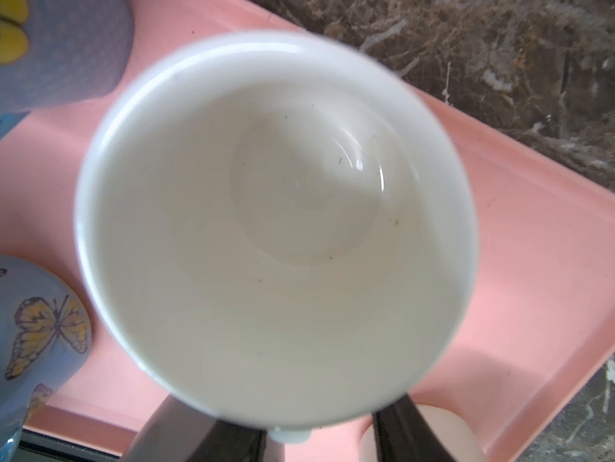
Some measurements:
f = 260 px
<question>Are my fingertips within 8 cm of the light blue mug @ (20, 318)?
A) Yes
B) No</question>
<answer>B</answer>
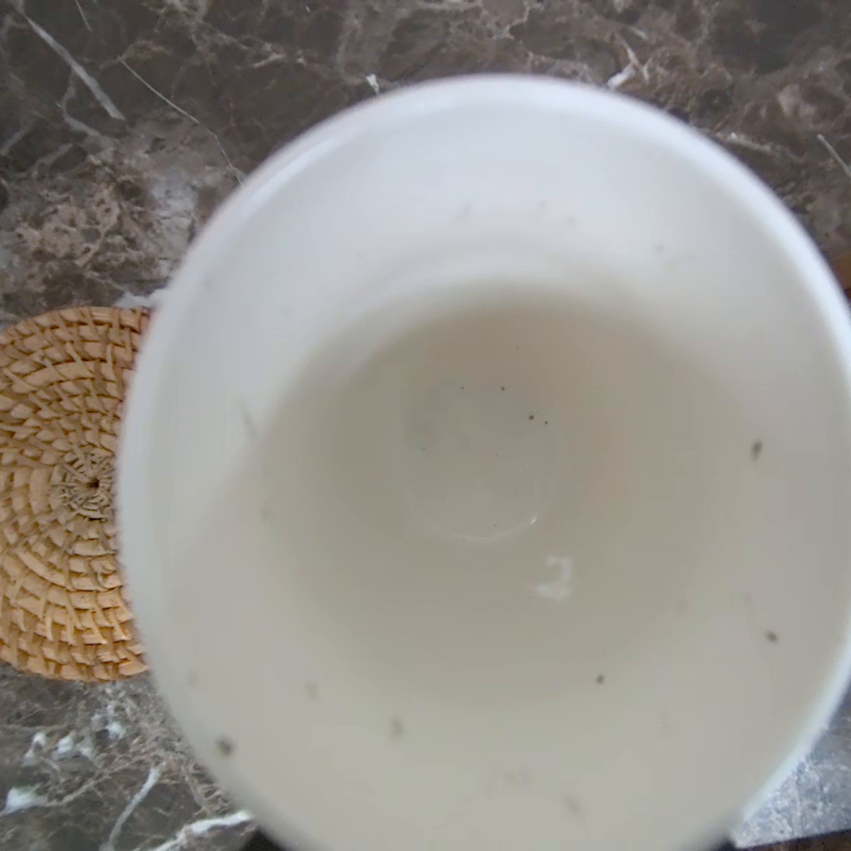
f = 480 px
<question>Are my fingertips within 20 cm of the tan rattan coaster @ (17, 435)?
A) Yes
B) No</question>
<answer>A</answer>
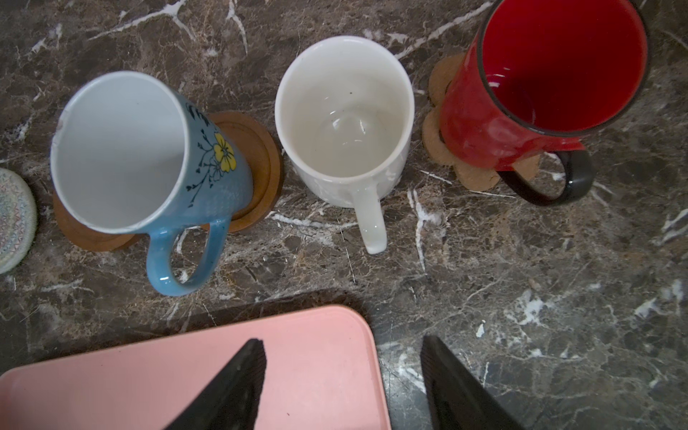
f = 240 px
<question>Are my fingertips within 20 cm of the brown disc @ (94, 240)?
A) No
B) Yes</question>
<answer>A</answer>
